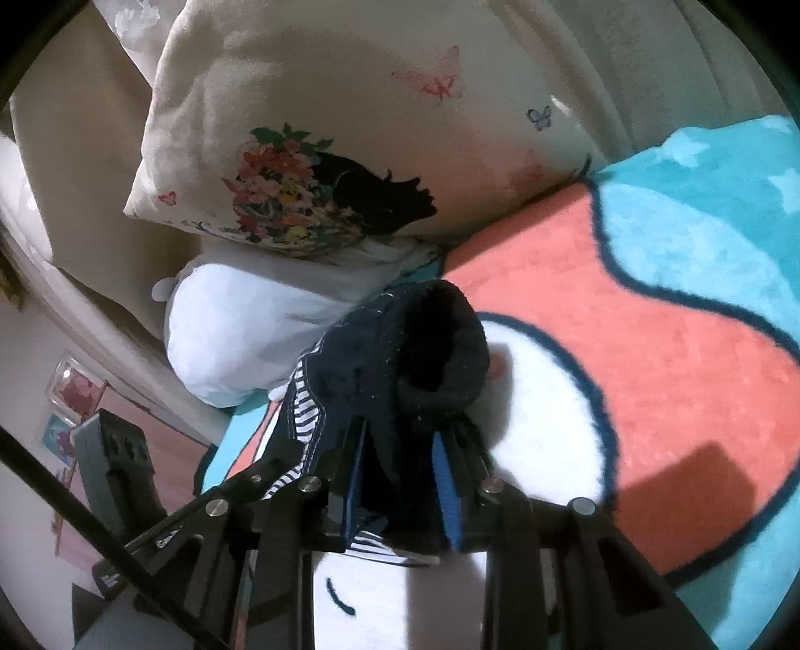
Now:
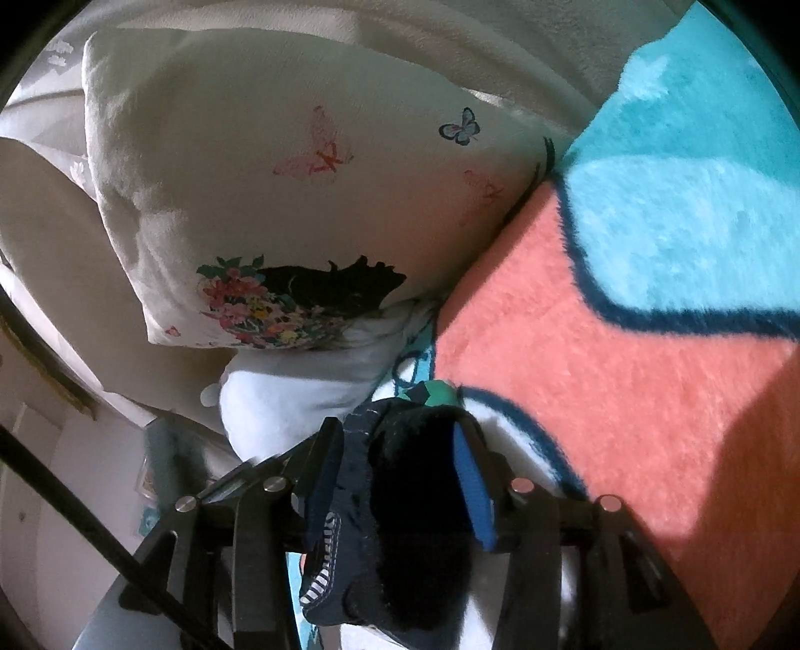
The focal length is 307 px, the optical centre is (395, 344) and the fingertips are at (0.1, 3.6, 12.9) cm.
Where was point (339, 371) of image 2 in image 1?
[324, 286]
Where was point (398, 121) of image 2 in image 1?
[505, 89]
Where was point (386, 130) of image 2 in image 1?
[494, 91]
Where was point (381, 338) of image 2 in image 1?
[377, 264]
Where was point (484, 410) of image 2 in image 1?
[504, 332]
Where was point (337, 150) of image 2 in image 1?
[452, 85]
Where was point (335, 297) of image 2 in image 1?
[369, 206]
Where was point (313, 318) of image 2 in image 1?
[336, 220]
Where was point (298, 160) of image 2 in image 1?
[418, 76]
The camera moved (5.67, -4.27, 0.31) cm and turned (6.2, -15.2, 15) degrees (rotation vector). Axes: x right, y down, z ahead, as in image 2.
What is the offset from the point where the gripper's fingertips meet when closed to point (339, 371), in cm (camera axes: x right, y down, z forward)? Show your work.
In image 1: (324, 286)
Lens distortion: small
Corrected for the turn = (324, 286) rotated by (-6.2, 15.2, -15) degrees = (398, 330)
Parallax in x = 398 - 339 = 59 px
Pixels from centre = 398 - 395 = 3 px
Depth = (focal length * move right - pixels from centre * move ahead) / parallax = (307 * 5.67 - 3 * 0.31) / 59 = (1740.69 - 0.93) / 59 = 1739.76 / 59 = 29.5 cm
Right of the camera = (x - centre x) * depth / focal length = (339 - 395) * 29.5 / 307 = -5.4 cm
Down from the camera = (y - centre y) * depth / focal length = (371 - 344) * 29.5 / 307 = 2.6 cm
From the fingertips = (right, down, depth) - fingertips = (-5.4, 2.6, 29.5) - (0.1, 3.6, 12.9) = (-5.5, -1.0, 16.6) cm
Is that point where the fingertips would close? no
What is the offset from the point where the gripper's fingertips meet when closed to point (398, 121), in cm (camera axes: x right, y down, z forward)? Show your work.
In image 1: (505, 89)
Lens distortion: too large to triangulate
Depth ≈ 12.1 cm
Right of the camera ≈ 0.1 cm
Down from the camera ≈ -10.9 cm
From the fingertips = (right, down, depth) - fingertips = (0.1, -10.9, 12.1) - (0.1, 3.6, 12.9) = (0.0, -14.5, -0.8) cm
Is that point where the fingertips would close? no
